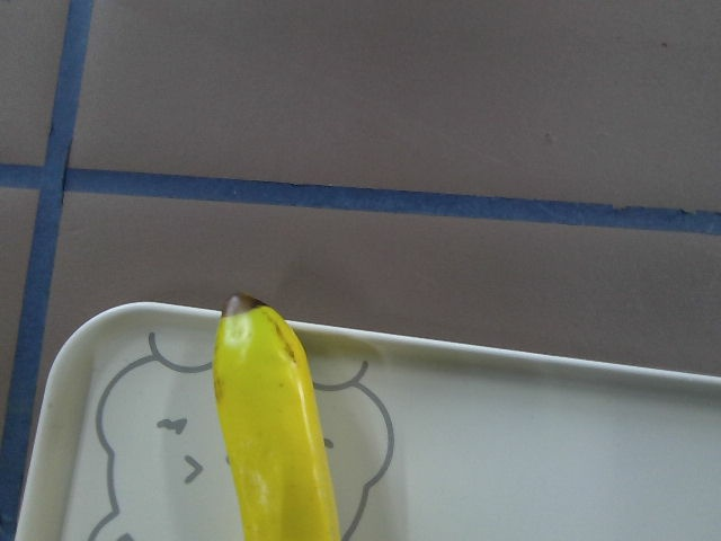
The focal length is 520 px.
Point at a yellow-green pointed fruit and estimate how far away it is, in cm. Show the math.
Pixel: (261, 372)
Opposite edges: (222, 430), (316, 411)
Apparent span = √((316 − 222)² + (430 − 411)²) = 96 px
Physical span ≈ 3.1 cm
Distance from the camera = focal length × physical span / apparent span = 520 × 3.1 / 96 = 16.8 cm
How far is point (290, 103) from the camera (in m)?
0.22
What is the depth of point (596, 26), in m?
0.23
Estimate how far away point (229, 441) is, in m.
0.17
